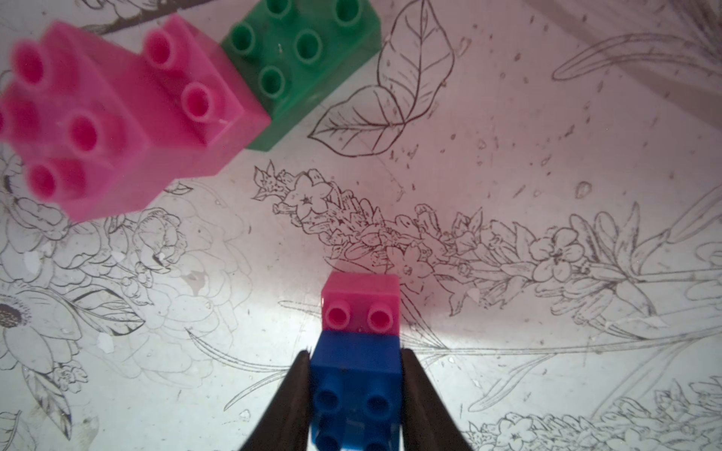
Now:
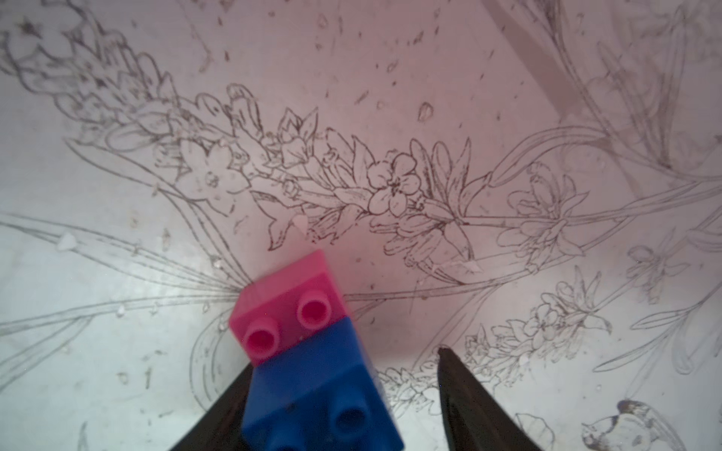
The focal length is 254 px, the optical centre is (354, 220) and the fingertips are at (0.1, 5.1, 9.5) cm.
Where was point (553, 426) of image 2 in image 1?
out of view
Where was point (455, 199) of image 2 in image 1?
[625, 260]
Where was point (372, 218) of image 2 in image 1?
[537, 285]
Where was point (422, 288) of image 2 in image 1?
[595, 343]
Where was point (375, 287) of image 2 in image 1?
[545, 343]
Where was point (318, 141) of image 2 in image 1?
[484, 231]
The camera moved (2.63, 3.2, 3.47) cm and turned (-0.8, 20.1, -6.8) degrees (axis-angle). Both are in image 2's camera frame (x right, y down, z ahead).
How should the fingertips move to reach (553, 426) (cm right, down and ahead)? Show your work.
In image 1: out of view, so can't triangulate
Depth ≈ 14.0 cm
Right of the camera ≈ 11.0 cm
Down from the camera ≈ 10.6 cm
From the fingertips = (right, down, depth) − fingertips = (11.0, 10.6, 14.0) − (0.1, 5.1, 9.5) = (10.9, 5.5, 4.5) cm
Between the fingers? no
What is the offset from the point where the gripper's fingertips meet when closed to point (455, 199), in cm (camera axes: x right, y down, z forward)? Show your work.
In image 1: (625, 260)
Lens distortion: small
With the camera's turn undone = (625, 260) rotated by (0.8, -20.1, 6.8) degrees = (477, 267)
Disparity in y = 267 − 199 = 68 px
Pixels from centre = 267 − 220 = 47 px
Depth = (focal length × move down − pixels from centre × move ahead) ÷ disparity = (254 × 3.2 − 47 × 3.47) ÷ 68 = (812.8 − 163.09) ÷ 68 = 649.71 ÷ 68 = 9.6 cm
Right of the camera = (x − centre x) × depth ÷ focal length = (455 − 354) × 9.6 ÷ 254 = 3.8 cm
Down from the camera = (y − centre y) × depth ÷ focal length = (199 − 220) × 9.6 ÷ 254 = -0.8 cm
From the fingertips = (right, down, depth) − fingertips = (3.8, -0.8, 9.6) − (0.1, 5.1, 9.5) = (3.7, -5.9, 0.1) cm
Between the fingers? no
